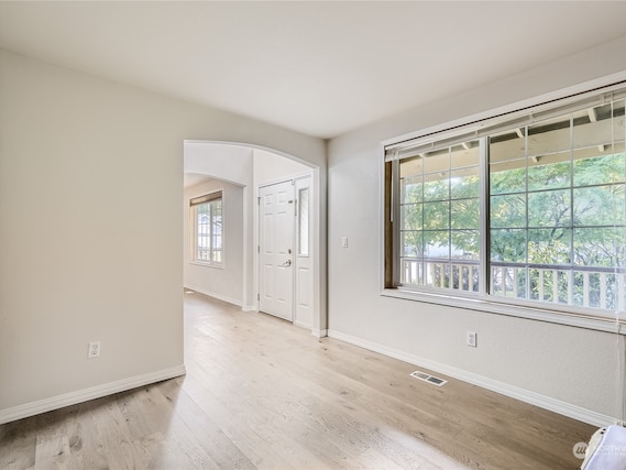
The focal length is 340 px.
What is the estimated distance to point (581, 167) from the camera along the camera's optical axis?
7.94 feet

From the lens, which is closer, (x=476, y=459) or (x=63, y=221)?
(x=476, y=459)

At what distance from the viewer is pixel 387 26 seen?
198 cm

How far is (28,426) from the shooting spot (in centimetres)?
207

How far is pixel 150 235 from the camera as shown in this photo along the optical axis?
8.95ft

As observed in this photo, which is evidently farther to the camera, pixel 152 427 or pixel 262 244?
pixel 262 244

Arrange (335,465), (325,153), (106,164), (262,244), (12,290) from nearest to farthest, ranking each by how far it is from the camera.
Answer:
(335,465), (12,290), (106,164), (325,153), (262,244)

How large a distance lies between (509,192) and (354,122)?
5.45ft

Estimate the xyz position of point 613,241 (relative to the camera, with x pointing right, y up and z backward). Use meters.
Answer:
(1.97, -0.04, -2.29)

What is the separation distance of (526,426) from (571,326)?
28.6 inches

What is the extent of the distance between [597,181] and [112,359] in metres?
3.70

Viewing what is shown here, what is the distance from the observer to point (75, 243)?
238 centimetres

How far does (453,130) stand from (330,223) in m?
1.71

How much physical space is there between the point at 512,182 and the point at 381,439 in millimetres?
2132

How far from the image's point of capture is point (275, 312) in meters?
5.11

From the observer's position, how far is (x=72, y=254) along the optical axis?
2.37 meters

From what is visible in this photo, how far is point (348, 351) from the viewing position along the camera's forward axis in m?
3.58

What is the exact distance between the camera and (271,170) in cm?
525

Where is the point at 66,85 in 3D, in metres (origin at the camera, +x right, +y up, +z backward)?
(-1.77, 1.07, -2.37)

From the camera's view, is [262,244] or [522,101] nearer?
[522,101]

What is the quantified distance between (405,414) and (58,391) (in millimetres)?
2403

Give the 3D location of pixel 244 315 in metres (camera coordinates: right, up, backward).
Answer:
(-1.06, -1.24, -5.19)

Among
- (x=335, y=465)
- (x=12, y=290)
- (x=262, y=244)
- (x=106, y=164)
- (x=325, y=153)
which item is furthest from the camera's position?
(x=262, y=244)
